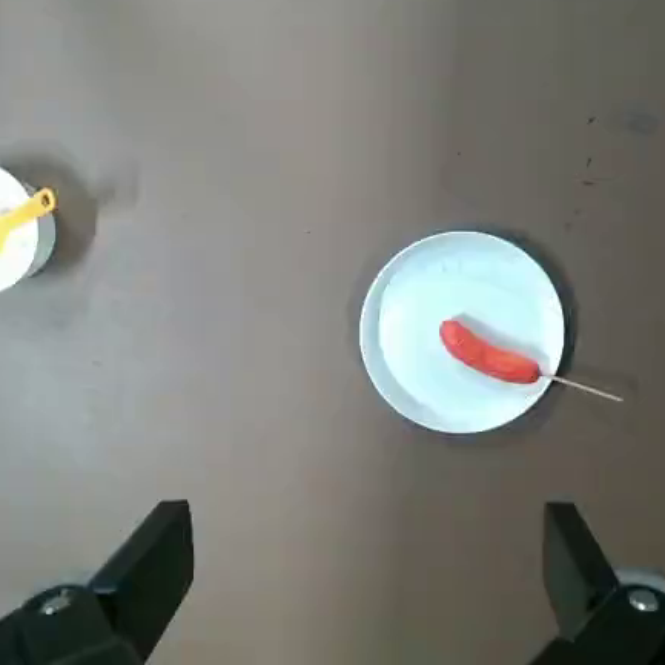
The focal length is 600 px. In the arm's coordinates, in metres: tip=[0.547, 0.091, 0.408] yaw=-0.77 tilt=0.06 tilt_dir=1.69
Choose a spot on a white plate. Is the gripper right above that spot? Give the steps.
White plate: at (475, 277)
Where the gripper would land: (416, 323)
Offset right in the image: about 0.054 m
Offset up in the image: about 0.043 m
Image right, in the arm's axes = (cos(yaw), sin(yaw)) = (cos(-0.77), sin(-0.77)) = (0.718, -0.696)
Image up, in the arm's axes = (-sin(yaw), cos(yaw)) = (0.696, 0.718)
Move = offset right * image right + offset up * image up = 0.054 * (0.718, -0.696) + 0.043 * (0.696, 0.718) = (0.069, -0.007) m
Target = tip + move = (0.547, 0.091) + (0.069, -0.007) = (0.616, 0.084) m
Length of the move = sqrt(0.069^2 + (-0.007)^2) = 0.069 m
Lined up (within 0.02 m)? 0.069 >= 0.02, so no
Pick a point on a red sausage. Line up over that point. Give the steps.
Red sausage: at (510, 366)
Where the gripper would land: (416, 323)
Offset right in the image: about 0.084 m
Offset up in the image: about -0.035 m
Image right, in the arm's axes = (cos(yaw), sin(yaw)) = (cos(-0.77), sin(-0.77)) = (0.718, -0.696)
Image up, in the arm's axes = (-sin(yaw), cos(yaw)) = (0.696, 0.718)
Move = offset right * image right + offset up * image up = 0.084 * (0.718, -0.696) + (-0.035) * (0.696, 0.718) = (0.036, -0.084) m
Target = tip + move = (0.547, 0.091) + (0.036, -0.084) = (0.583, 0.007) m
Length of the move = sqrt(0.036^2 + (-0.084)^2) = 0.091 m
Lined up before moving (within 0.02 m)? 0.091 >= 0.02, so no
